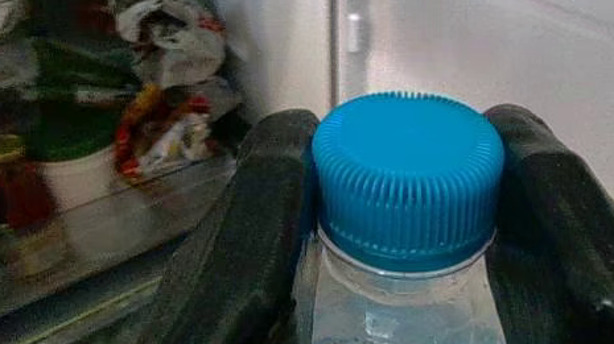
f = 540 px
(1) will need to grip the ribbed blue cap @ (408, 162), how wide is it
Solution: 2.5 centimeters
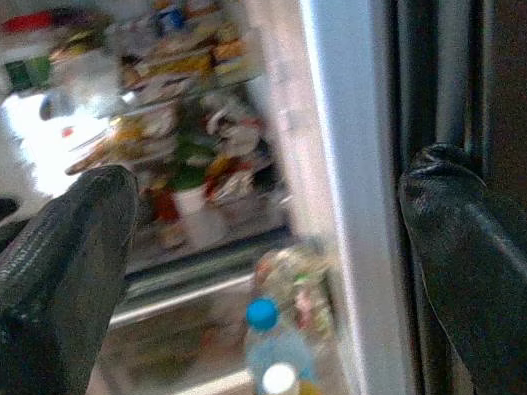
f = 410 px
(2) will need to grip the blue cap @ (262, 314), how wide is it
Solution: 3.1 centimeters
